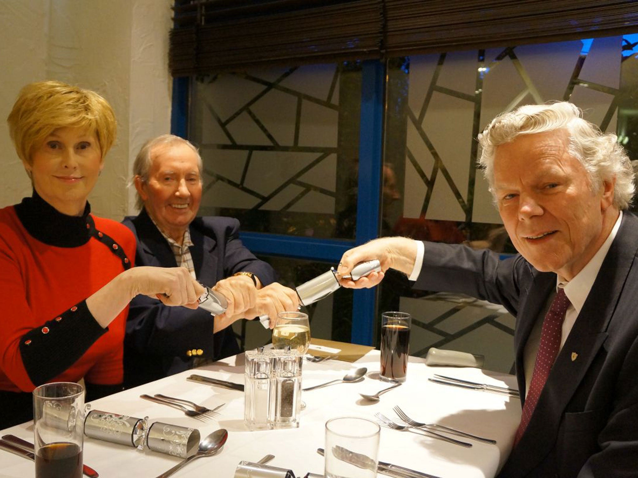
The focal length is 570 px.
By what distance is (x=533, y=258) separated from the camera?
4.62 ft

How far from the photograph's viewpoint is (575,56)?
2.58 metres

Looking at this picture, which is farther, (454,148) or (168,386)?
(454,148)

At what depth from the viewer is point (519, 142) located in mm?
1383

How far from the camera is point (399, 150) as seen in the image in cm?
302

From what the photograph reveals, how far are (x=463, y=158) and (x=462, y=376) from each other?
4.76 ft

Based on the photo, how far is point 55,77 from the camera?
3.07 m

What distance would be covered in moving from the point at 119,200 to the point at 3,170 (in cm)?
64

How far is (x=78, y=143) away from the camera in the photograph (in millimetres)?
1849

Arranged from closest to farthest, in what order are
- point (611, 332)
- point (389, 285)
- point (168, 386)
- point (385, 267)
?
point (611, 332) → point (168, 386) → point (385, 267) → point (389, 285)

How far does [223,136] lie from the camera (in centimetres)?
356

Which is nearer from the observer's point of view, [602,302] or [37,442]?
[37,442]

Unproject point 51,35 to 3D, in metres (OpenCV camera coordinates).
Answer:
(-1.42, -1.09, 3.04)

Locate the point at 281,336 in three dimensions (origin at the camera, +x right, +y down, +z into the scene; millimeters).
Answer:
(-106, 272, 1594)

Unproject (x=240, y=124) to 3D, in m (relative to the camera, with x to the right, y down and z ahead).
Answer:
(-0.48, -0.70, 3.49)

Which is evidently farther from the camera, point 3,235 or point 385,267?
point 385,267

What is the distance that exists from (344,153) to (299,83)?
1.65 ft

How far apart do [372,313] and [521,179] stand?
1.76 metres

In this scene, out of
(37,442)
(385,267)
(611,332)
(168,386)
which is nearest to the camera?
(37,442)

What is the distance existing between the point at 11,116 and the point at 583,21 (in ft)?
7.36

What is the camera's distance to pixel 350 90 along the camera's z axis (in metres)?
3.09

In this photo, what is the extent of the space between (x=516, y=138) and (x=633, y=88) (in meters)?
1.45

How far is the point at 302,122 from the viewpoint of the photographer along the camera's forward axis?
3271mm
